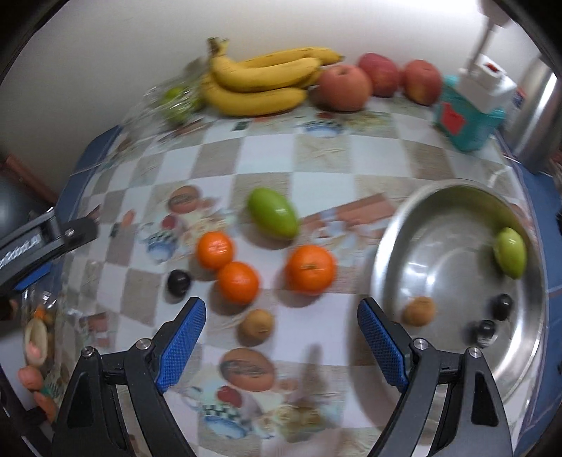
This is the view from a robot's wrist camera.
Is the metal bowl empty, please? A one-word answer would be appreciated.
No
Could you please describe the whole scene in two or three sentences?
A table with a patterned covering of checks and printed pictures holds various fruits, including orange, green and dark ones, with bananas and red fruits towards the back. A round metal bowl with a few more fruits in it sits on the right. Dark gripper fingers with blue tips reach in from the bottom of the view.
Give an estimate of the distance between the small brown fruit at [256, 328] and the steel bowl at [393, 239]. In m, please. Round it.
0.12 m
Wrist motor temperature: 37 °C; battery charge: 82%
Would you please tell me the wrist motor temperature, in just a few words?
It is 37 °C.
closer to camera: the steel bowl at [393, 239] or the green fruit at [274, 216]?
the steel bowl
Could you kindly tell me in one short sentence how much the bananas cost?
I can't tell the price of the bananas from this photo.
